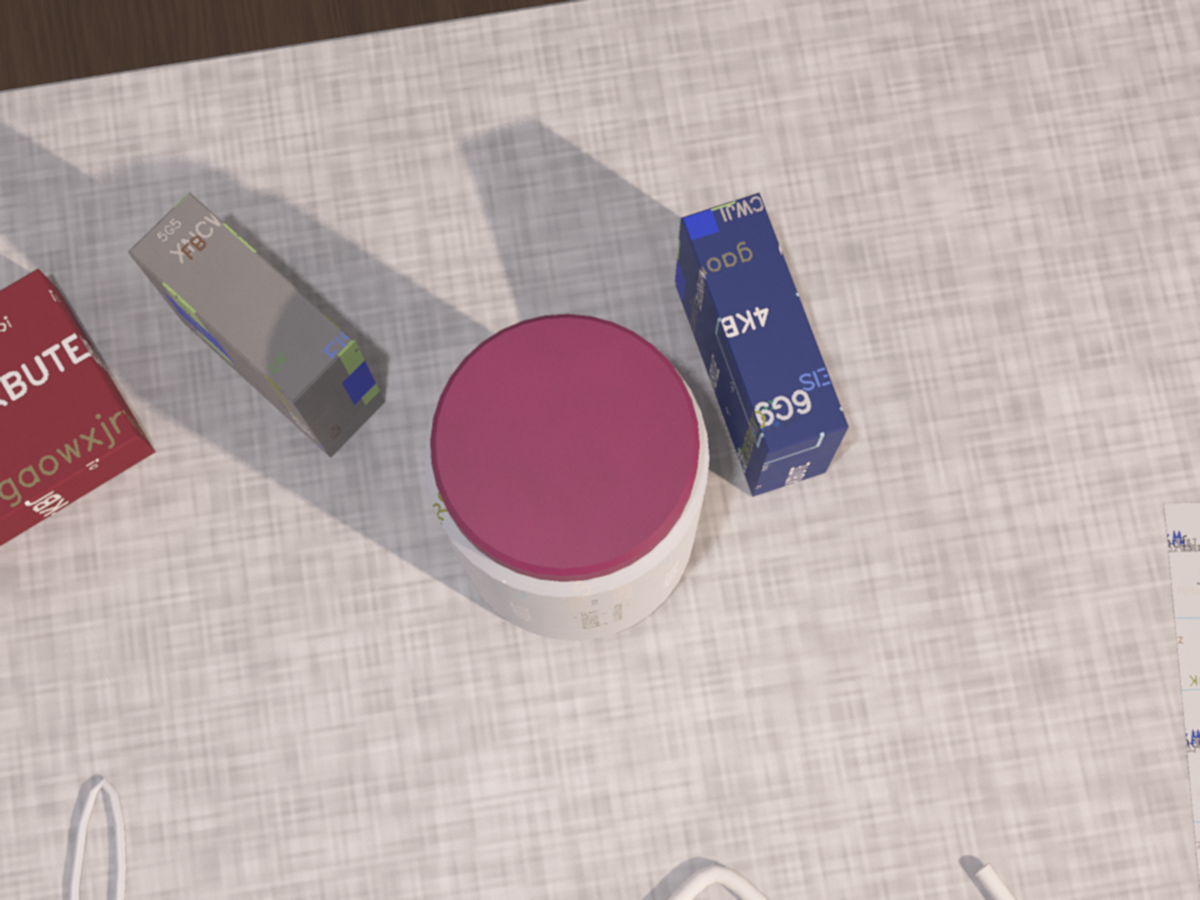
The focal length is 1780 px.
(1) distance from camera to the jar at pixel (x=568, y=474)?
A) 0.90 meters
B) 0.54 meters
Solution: B
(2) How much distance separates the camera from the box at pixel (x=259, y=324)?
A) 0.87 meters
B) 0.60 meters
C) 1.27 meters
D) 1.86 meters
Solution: B
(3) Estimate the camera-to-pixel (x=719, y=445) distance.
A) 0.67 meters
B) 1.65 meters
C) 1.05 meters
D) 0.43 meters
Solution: A
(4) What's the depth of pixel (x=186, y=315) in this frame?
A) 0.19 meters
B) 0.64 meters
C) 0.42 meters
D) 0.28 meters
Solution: B
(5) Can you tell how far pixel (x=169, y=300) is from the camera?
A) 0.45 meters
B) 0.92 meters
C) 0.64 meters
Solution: C
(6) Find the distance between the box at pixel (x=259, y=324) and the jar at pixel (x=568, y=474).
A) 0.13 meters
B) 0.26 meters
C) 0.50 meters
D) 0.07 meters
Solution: A
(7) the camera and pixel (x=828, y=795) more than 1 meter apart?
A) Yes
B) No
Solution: B
